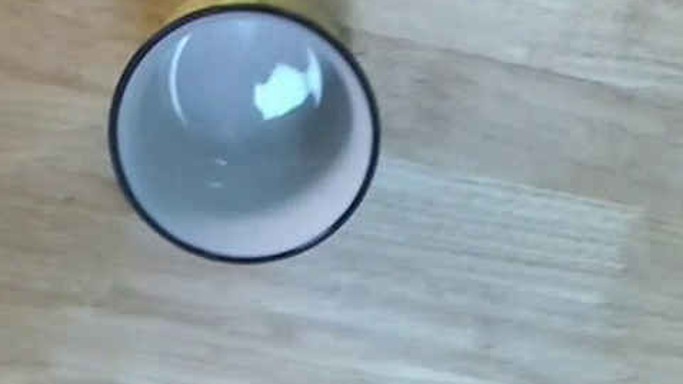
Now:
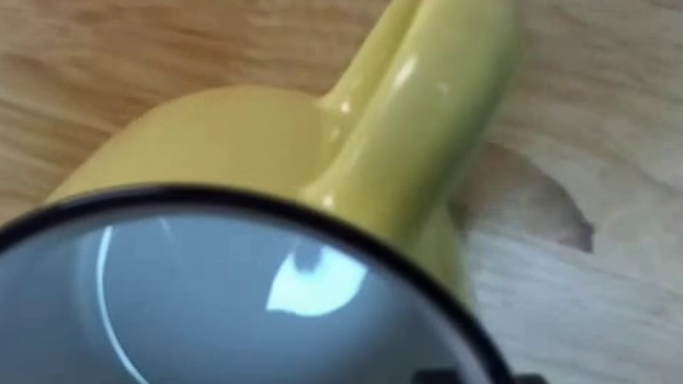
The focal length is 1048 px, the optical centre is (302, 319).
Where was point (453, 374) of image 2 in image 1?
on the gripper
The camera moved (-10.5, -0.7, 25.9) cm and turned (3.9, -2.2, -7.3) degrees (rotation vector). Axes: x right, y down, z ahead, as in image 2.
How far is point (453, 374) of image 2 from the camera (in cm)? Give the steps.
Match in image 1: it moves with the camera, so can't triangulate
Estimated depth ≈ 16.1 cm
